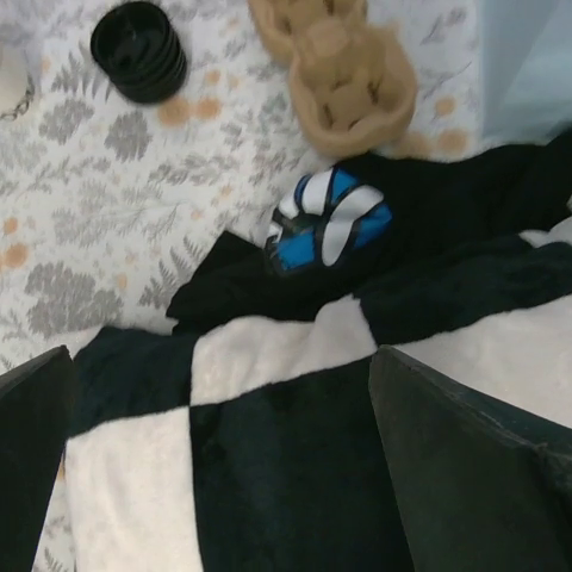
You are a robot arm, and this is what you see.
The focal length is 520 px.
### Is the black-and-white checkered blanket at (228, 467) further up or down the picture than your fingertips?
down

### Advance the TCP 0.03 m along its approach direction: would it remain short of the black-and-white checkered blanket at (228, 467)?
yes

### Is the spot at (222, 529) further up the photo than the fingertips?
no

